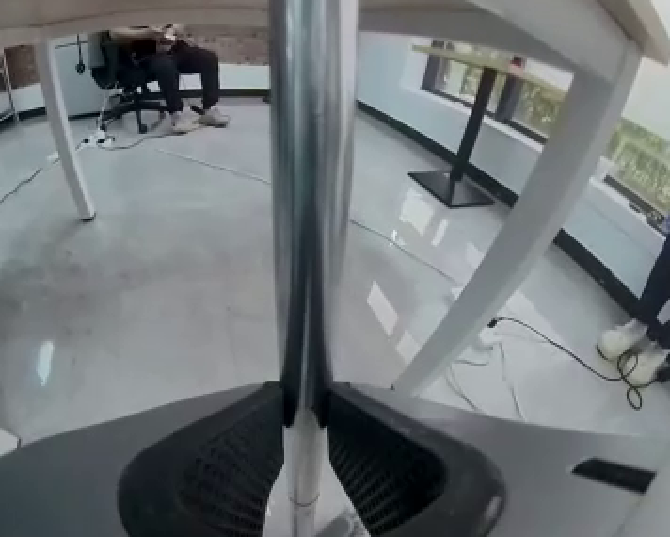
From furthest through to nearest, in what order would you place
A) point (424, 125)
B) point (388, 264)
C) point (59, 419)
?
point (424, 125), point (388, 264), point (59, 419)

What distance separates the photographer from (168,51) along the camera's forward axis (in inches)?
49.89

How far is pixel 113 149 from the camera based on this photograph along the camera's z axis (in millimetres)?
1257

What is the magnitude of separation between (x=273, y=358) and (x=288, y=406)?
1.902ft

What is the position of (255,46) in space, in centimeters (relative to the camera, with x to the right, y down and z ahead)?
(-72.4, -216.0, 223.2)

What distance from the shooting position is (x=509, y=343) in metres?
0.810

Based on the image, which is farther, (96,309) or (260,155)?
(260,155)

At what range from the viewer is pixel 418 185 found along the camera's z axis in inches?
59.60

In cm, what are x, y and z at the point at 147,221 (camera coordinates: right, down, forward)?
(-67.5, -16.8, 88.8)

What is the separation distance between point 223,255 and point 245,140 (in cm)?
110.2

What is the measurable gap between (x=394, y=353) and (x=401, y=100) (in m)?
2.269

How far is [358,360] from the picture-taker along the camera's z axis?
0.682 meters

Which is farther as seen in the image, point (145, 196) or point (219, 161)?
point (219, 161)

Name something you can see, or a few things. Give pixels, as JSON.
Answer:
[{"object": "broom handle", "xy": [311, 146]}]

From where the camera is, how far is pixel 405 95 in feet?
7.100

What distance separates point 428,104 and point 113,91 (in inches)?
87.64

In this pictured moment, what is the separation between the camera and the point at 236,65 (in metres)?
2.285

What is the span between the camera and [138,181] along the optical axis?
1.059 meters
